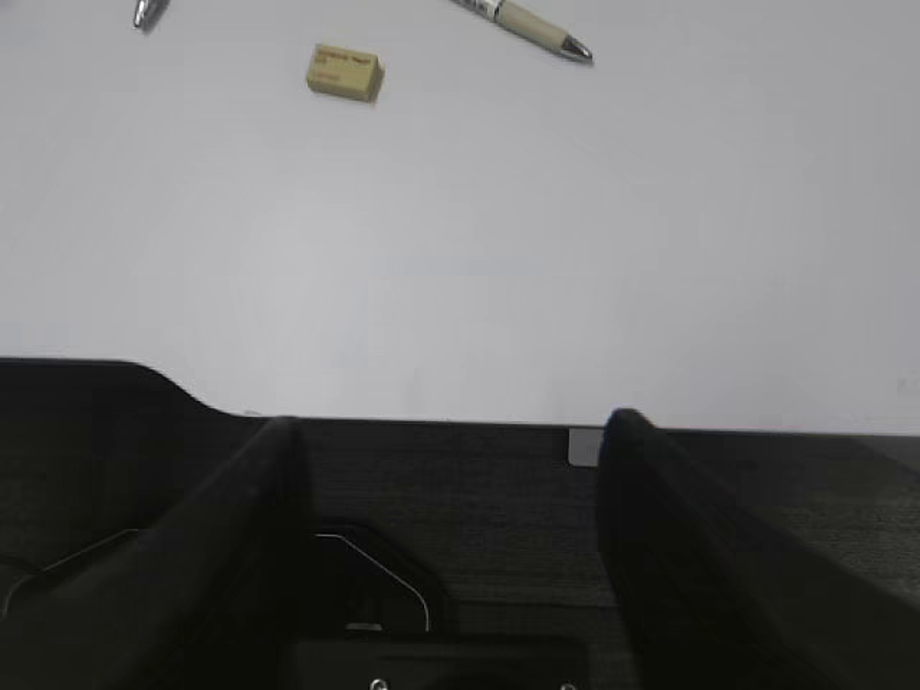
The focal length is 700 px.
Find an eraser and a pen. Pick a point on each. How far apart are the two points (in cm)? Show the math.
Eraser: at (342, 72), depth ~ 35.0 cm
Pen: at (564, 46), depth ~ 35.5 cm
Difference in the image plane ~ 11.1 cm
Depth difference = 35.5 - 35.0 = 0.5 cm
Distance = sqrt(difference in the image plane**2 + depth difference**2) = sqrt(11.1**2 + 0.5**2) = 11.1 cm
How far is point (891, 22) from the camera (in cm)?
36.1
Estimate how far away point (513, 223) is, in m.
0.339
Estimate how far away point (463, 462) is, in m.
1.019
